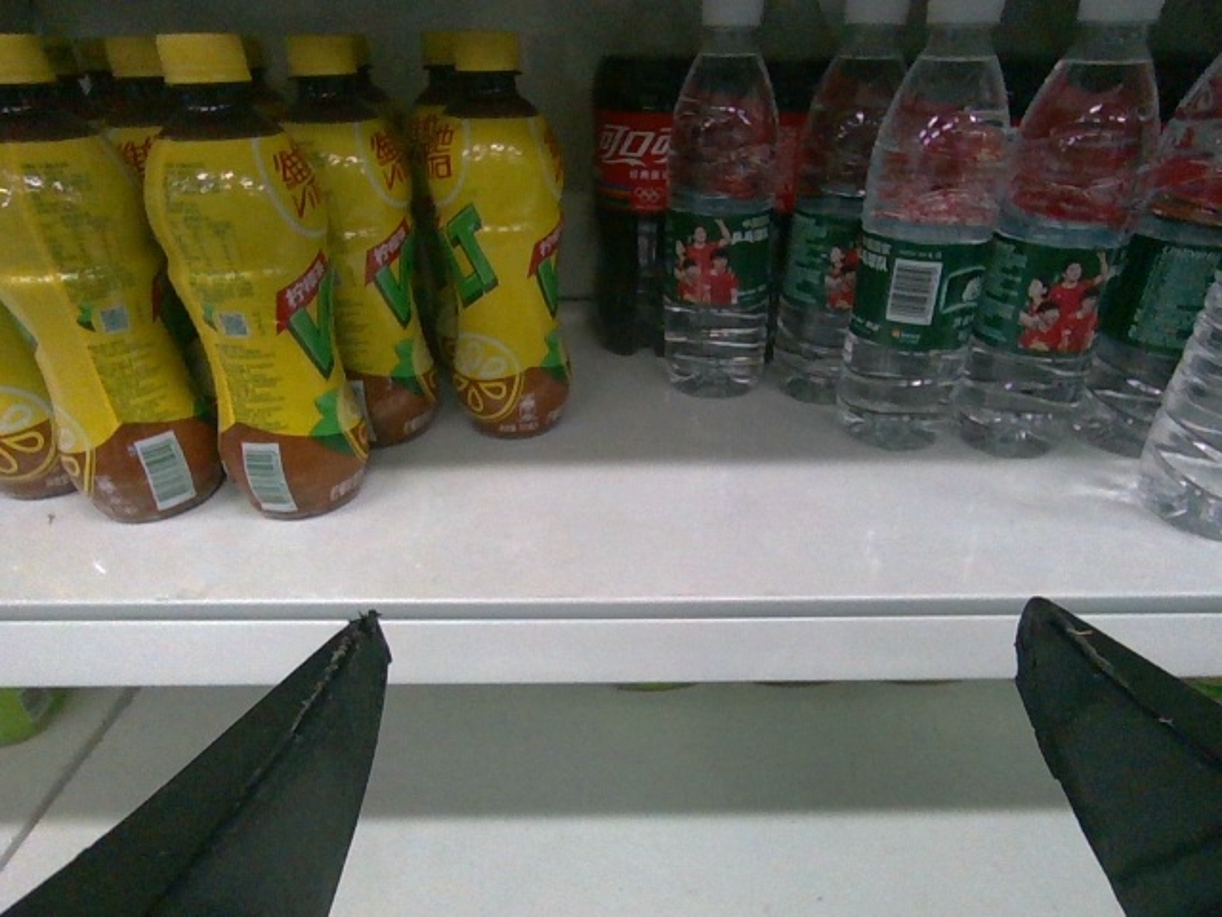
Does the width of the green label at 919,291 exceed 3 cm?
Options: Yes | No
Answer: Yes
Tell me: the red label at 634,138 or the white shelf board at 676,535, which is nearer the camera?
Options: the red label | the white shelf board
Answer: the white shelf board
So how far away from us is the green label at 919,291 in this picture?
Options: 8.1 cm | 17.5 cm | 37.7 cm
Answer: 37.7 cm
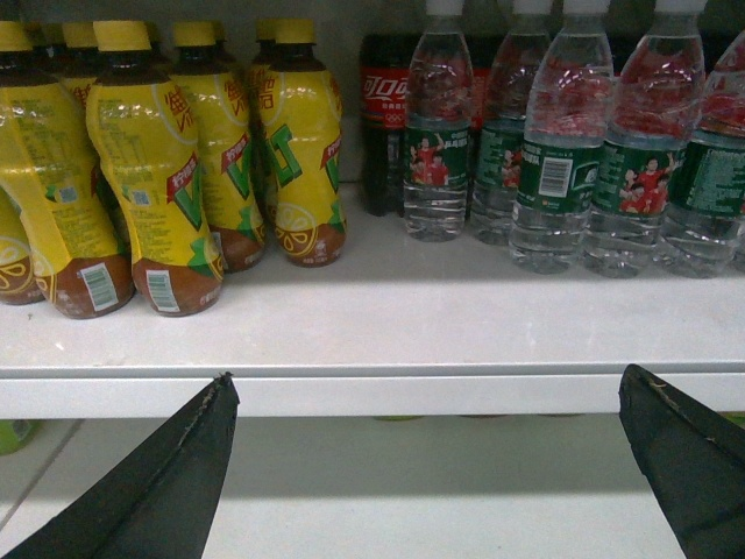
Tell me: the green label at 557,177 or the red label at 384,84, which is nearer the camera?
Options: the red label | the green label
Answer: the green label
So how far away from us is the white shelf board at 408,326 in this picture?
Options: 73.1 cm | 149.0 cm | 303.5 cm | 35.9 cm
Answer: 35.9 cm
